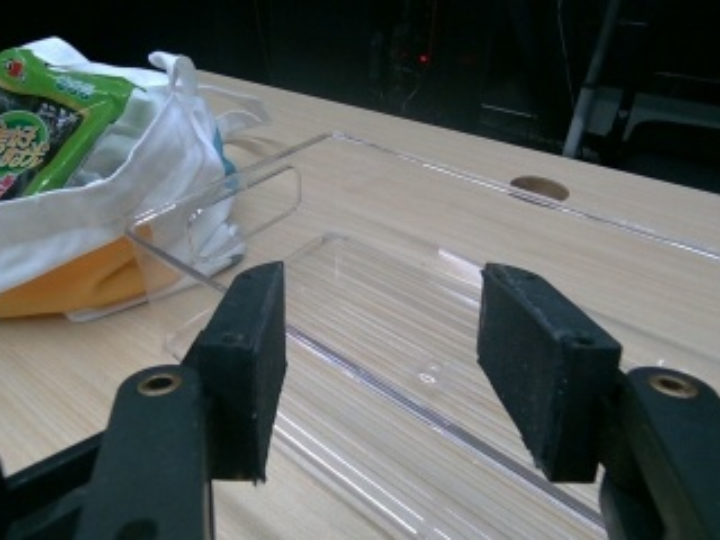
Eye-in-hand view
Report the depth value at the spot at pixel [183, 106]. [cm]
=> 28.4 cm
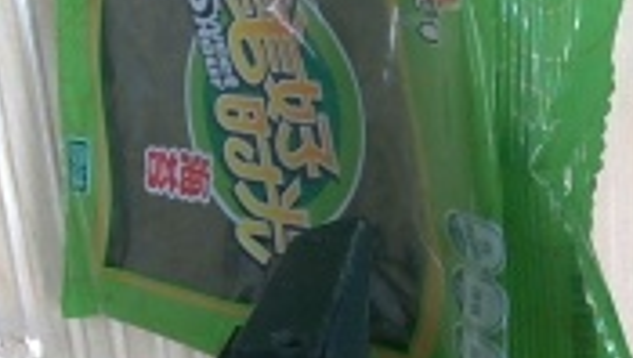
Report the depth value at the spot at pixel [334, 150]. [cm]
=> 14.3 cm
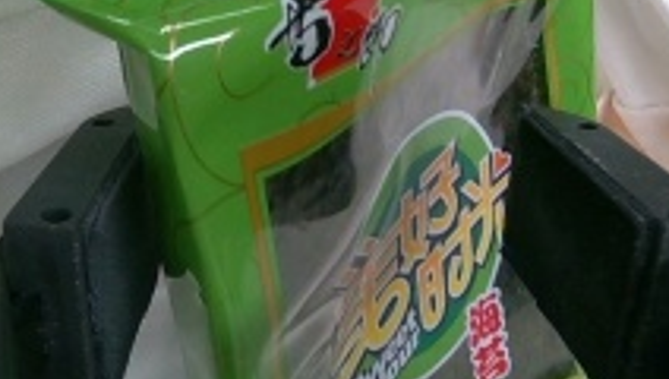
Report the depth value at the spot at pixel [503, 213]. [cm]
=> 13.7 cm
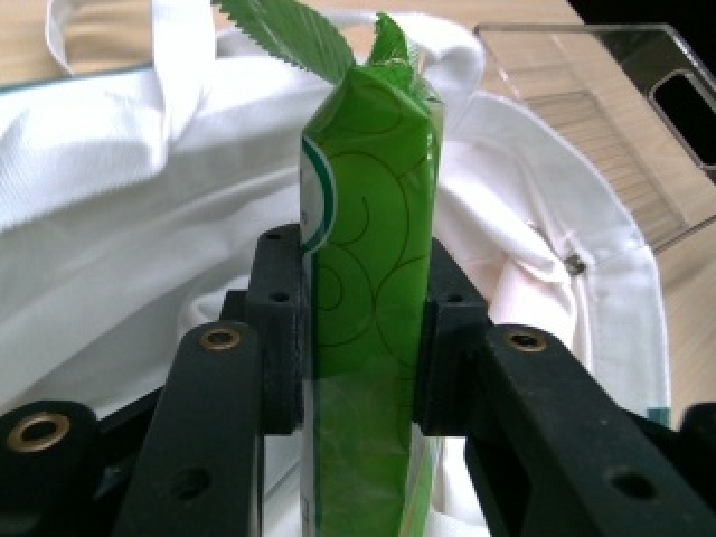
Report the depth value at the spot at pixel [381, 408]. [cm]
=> 9.0 cm
